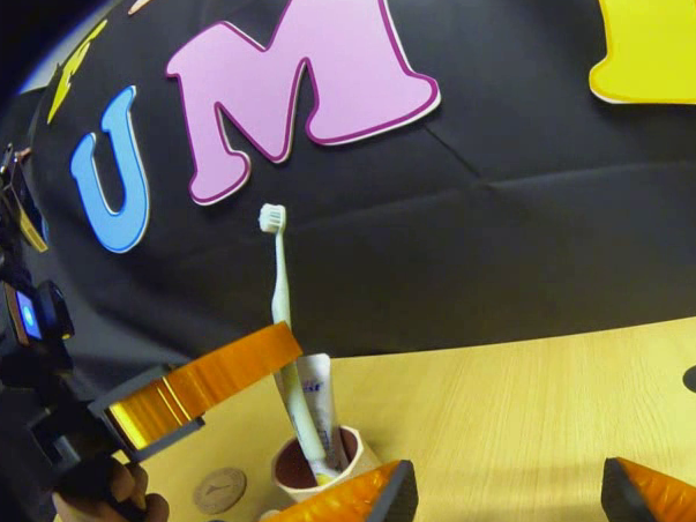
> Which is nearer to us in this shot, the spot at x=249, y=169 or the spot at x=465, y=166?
The closer one is the spot at x=465, y=166.
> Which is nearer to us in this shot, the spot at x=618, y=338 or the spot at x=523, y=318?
The closer one is the spot at x=618, y=338.
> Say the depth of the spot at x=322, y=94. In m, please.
The camera is 0.383 m from the spot at x=322, y=94.
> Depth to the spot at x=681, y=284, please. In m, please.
Close to 0.290 m.
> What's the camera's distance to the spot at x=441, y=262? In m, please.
Maybe 0.422 m.
